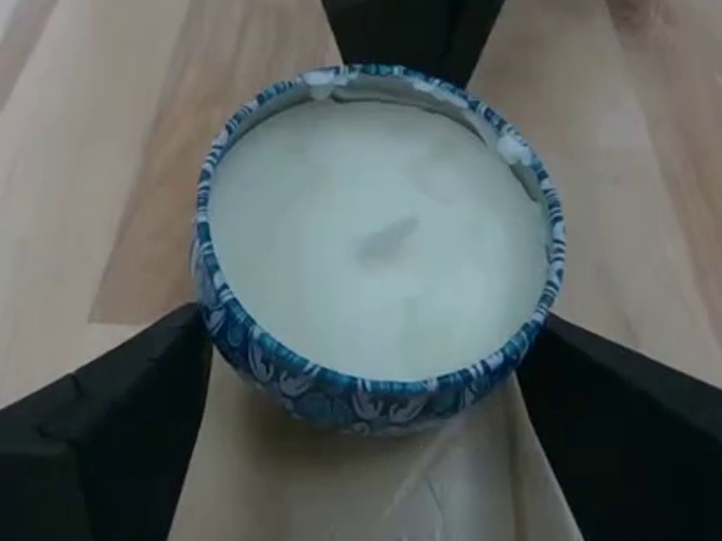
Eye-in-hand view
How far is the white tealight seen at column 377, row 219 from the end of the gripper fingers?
Around 26 mm.
